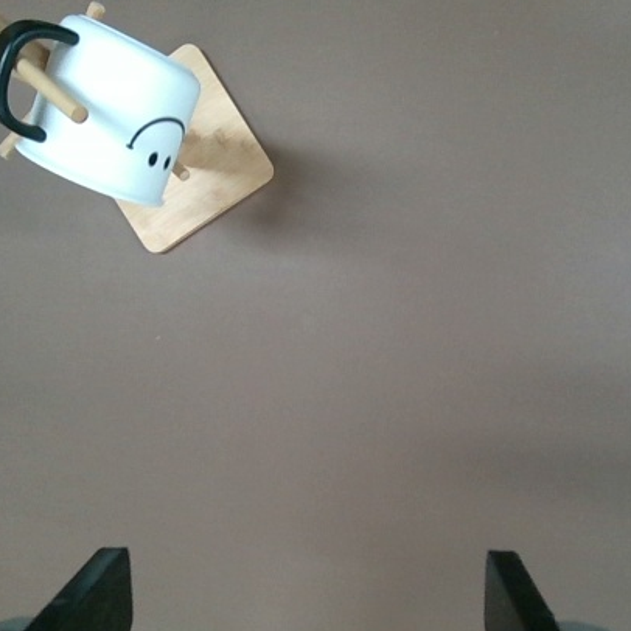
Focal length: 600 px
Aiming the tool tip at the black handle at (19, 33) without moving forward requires 163 mm to the left and 218 mm up.
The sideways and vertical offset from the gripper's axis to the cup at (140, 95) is 111 mm to the left and 197 mm up.
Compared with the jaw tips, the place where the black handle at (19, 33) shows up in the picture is higher.
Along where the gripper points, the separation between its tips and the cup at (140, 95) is 205 mm.
